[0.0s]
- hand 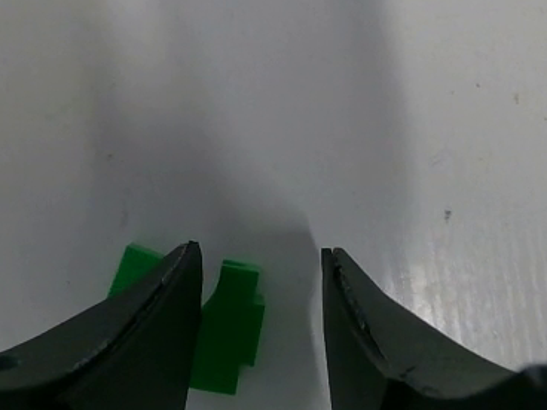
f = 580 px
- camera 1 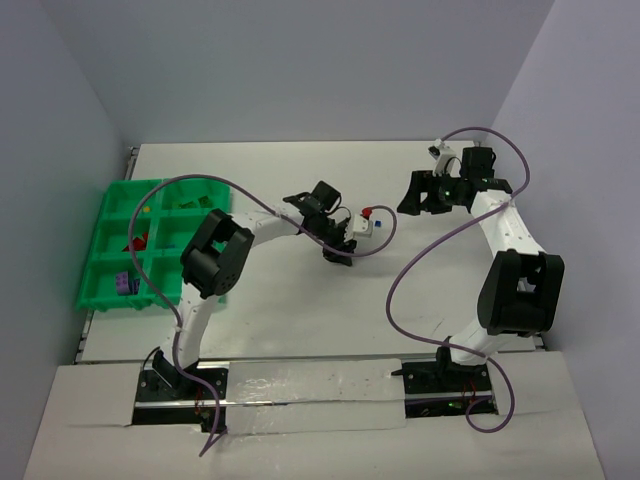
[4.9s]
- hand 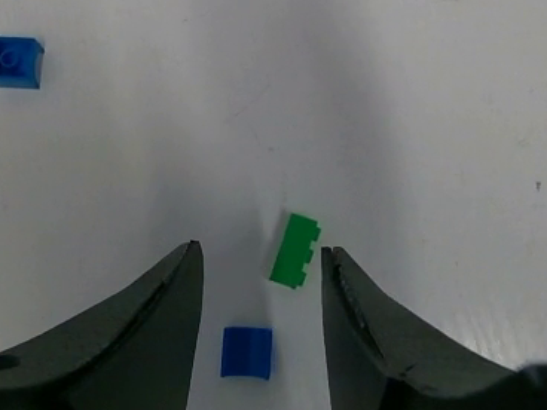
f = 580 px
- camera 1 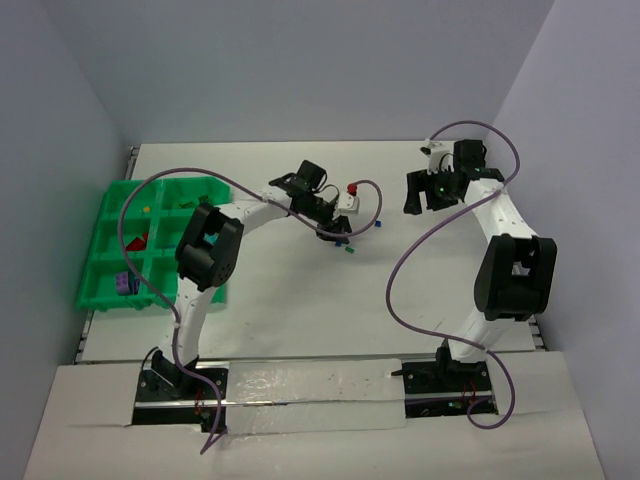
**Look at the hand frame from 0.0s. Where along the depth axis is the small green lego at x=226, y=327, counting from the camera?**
About 15.8 cm

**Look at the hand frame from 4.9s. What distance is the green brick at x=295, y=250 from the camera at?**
About 19.4 cm

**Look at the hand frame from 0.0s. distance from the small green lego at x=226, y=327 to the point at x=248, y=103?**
About 6.1 cm

